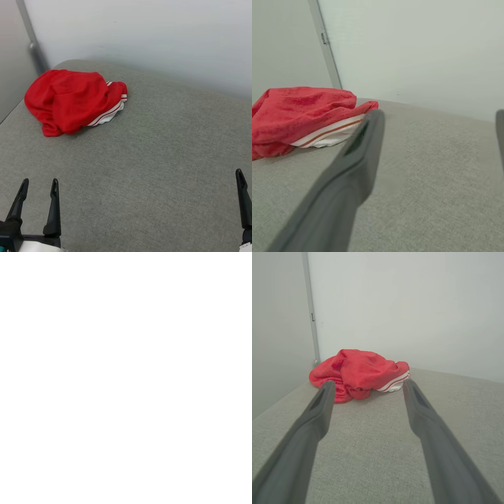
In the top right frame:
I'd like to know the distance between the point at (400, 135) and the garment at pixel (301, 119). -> 15.0 centimetres.
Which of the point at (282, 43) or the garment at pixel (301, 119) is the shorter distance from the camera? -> The garment at pixel (301, 119).
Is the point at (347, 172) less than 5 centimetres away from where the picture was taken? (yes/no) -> No.
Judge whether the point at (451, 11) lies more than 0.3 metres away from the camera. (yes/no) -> Yes.
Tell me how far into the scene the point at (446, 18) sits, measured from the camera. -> 60.0 centimetres.
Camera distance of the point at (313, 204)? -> 7.6 centimetres.
